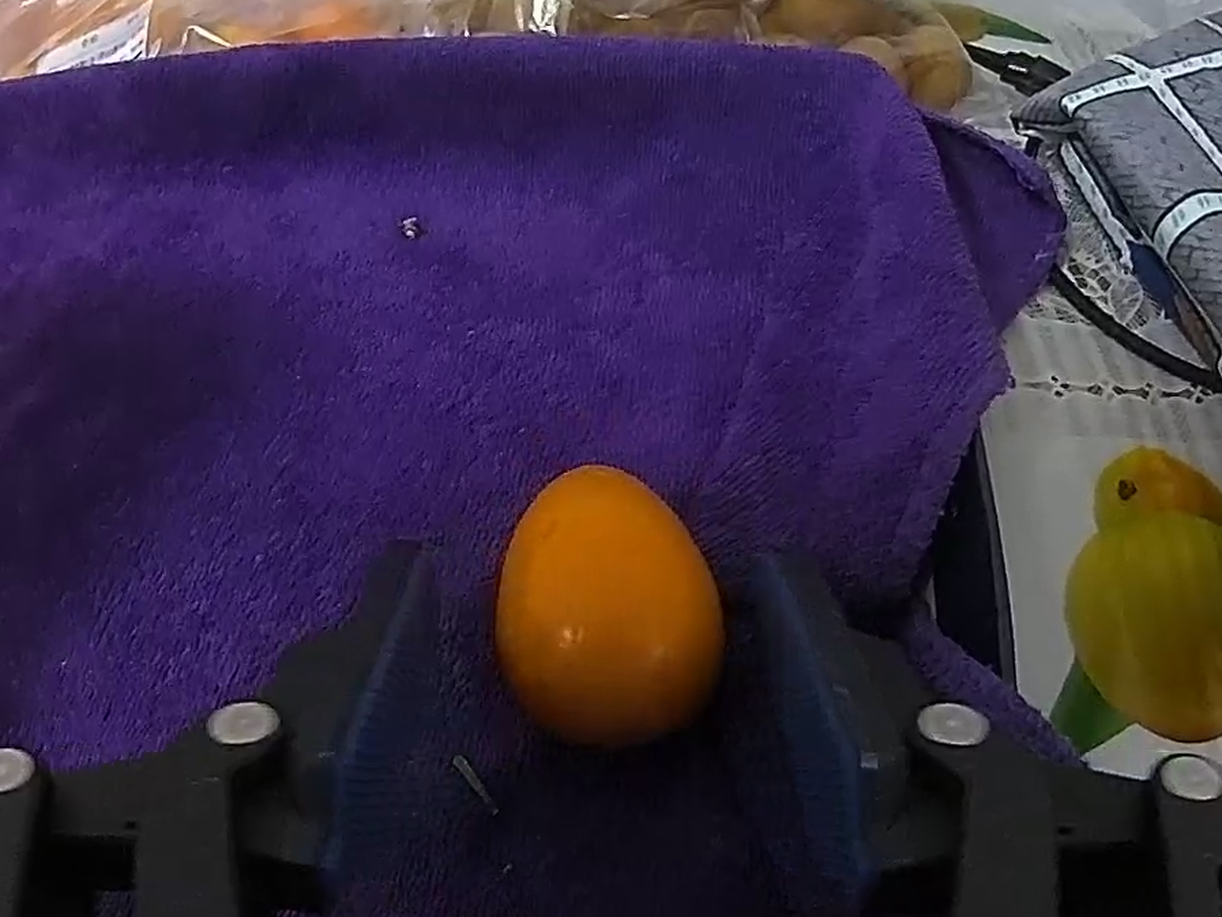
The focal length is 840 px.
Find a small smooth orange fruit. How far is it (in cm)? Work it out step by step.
Position in the image: (606, 593)
Endpoints: (498, 656), (704, 563)
Span in pixels = √((704 - 498)² + (656 - 563)²) = 226 px
True span ≈ 3.1 cm
Depth = focal length × true span / span in pixels = 840 × 3.1 / 226 = 11.5 cm
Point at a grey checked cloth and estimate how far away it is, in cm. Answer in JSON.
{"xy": [1196, 138], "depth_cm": 15.8}
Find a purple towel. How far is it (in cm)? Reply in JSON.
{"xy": [153, 341], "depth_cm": 17.7}
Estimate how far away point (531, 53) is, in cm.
19.2
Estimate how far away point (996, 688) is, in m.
0.088
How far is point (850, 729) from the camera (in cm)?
7.2
